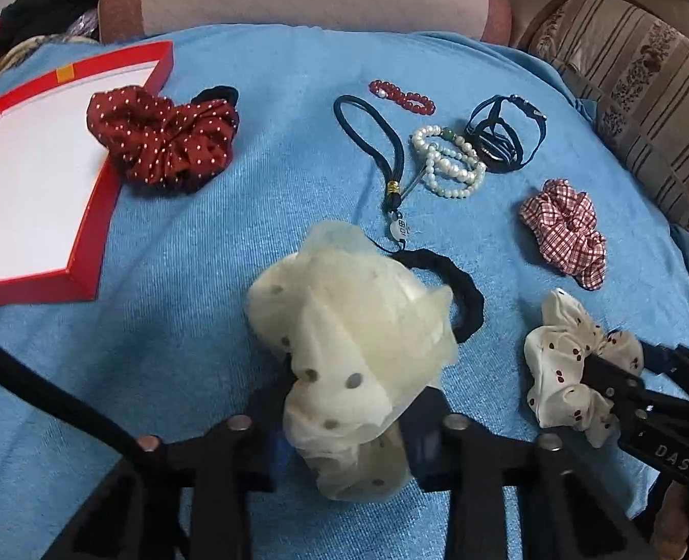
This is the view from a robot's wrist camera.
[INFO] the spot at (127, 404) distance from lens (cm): 10.1
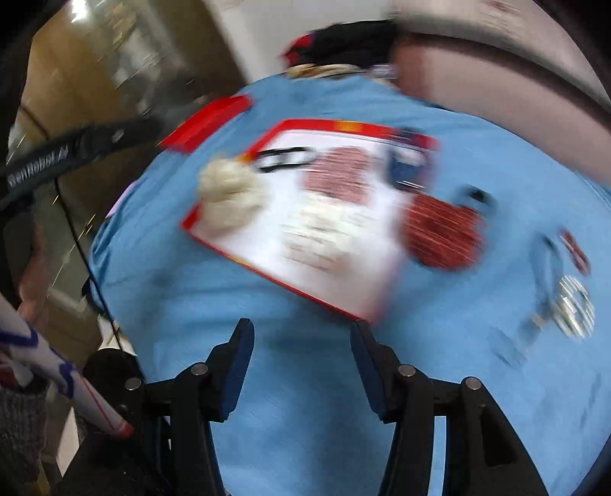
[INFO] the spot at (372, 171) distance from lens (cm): 26.1
